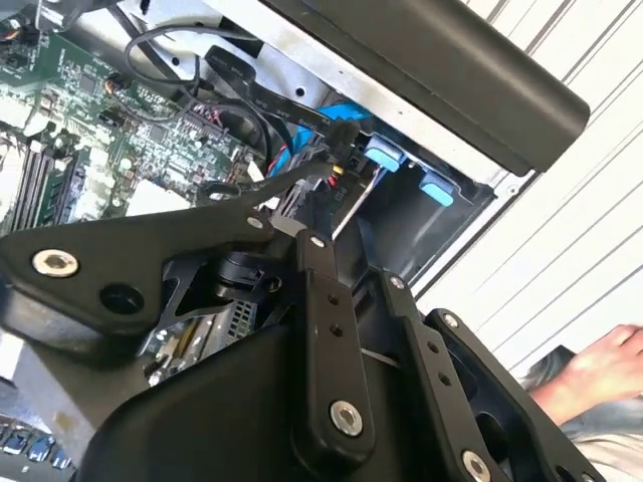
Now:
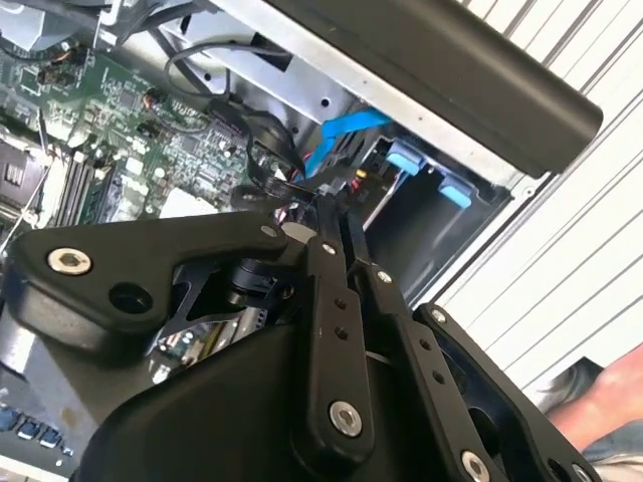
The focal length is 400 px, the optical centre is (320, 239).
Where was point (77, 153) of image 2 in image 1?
[34, 142]
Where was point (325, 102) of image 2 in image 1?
[300, 92]
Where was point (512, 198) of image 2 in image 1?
[496, 196]
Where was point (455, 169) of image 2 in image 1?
[437, 165]
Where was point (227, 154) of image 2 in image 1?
[198, 144]
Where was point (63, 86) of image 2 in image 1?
[15, 69]
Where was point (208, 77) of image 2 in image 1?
[176, 62]
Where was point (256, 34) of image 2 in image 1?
[223, 17]
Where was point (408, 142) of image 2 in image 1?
[387, 136]
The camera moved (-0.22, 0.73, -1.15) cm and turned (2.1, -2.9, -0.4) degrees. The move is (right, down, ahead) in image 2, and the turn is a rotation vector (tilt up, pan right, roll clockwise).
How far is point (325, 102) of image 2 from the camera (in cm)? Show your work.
Match in image 1: (300, 92)
Lens distortion: small
Corrected for the turn = (300, 92) rotated by (-2.1, 2.9, 0.4) degrees = (321, 109)
Shift in y = 109 - 102 = 7 px, too small to triangulate
Depth ≈ 24.1 cm
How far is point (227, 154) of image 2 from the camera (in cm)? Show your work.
Match in image 1: (198, 144)
Lens distortion: small
Corrected for the turn = (198, 144) rotated by (-2.1, 2.9, 0.4) degrees = (221, 160)
Shift in x = 221 - 227 = -6 px, too small to triangulate
Depth ≈ 34.1 cm
